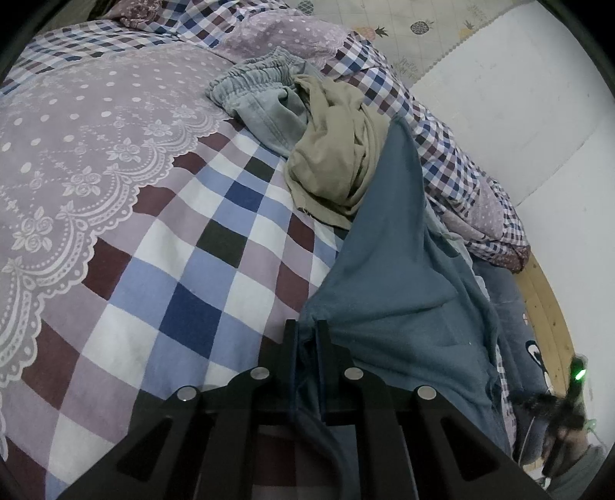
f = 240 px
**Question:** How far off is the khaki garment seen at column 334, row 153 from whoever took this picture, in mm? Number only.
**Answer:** 187

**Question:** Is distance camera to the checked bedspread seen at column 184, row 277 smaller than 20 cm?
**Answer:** yep

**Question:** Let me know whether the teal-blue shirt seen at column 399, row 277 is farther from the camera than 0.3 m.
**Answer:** nope

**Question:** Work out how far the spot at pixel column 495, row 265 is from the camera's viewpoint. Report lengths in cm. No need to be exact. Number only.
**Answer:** 85

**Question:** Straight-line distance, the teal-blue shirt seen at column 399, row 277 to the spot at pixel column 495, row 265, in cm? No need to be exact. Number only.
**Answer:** 107

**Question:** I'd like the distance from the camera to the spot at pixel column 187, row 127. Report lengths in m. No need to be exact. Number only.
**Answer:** 0.16

